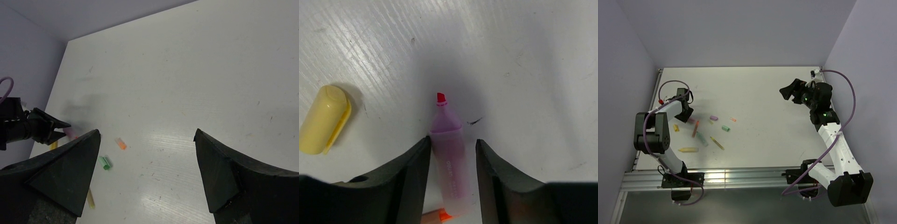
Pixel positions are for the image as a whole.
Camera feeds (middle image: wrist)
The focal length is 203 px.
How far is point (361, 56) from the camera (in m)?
0.12
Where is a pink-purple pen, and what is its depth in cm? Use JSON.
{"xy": [450, 164], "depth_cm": 14.7}
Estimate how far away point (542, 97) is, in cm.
15.1
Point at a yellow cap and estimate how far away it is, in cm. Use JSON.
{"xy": [322, 125], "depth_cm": 11.9}
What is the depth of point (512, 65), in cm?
14.0
